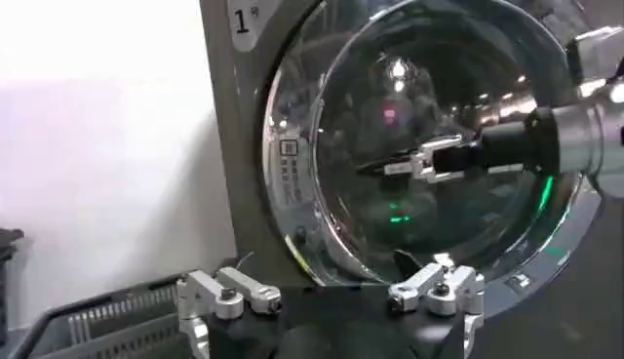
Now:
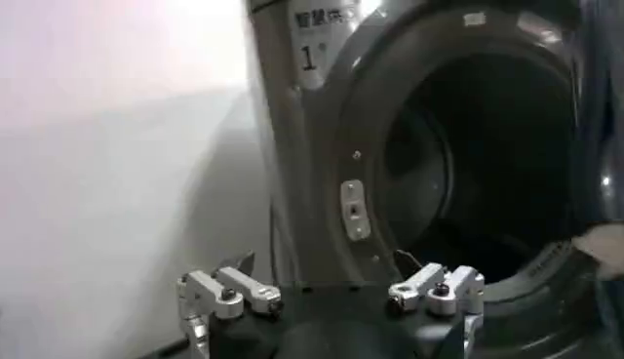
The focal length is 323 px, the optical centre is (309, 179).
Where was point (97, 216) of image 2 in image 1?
[108, 162]
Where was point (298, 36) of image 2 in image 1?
[232, 2]
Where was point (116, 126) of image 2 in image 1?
[127, 80]
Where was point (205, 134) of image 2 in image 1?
[208, 93]
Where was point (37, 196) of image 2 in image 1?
[58, 139]
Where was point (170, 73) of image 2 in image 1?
[177, 32]
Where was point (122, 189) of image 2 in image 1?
[130, 140]
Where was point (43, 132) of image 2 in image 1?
[63, 81]
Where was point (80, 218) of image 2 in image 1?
[93, 162]
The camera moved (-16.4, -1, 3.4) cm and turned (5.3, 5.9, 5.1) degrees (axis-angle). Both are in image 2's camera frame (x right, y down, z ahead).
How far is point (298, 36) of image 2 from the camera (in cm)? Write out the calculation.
Same point in image 1: (232, 2)
Lens distortion: small
Corrected for the turn = (232, 2) rotated by (-5.3, -5.9, -5.1) degrees = (186, 43)
Disparity in x = 186 - 298 = -112 px
Pixels from centre = 186 - 309 = -123 px
Depth = (focal length * move right - pixels from centre * move ahead) / disparity = (323 * (-16.4) - (-123) * 3.4) / (-112) = (-5297.2 - (-418.2)) / (-112) = -4879 / (-112) = 43.6 cm
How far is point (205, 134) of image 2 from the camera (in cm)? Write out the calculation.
Same point in image 1: (208, 93)
Lens distortion: small
Corrected for the turn = (208, 93) rotated by (-5.3, -5.9, -5.1) degrees = (166, 132)
Disparity in x = 166 - 205 = -39 px
Pixels from centre = 166 - 309 = -143 px
Depth = (focal length * move right - pixels from centre * move ahead) / disparity = (323 * (-16.4) - (-143) * 3.4) / (-39) = (-5297.2 - (-486.2)) / (-39) = -4811 / (-39) = 123.4 cm
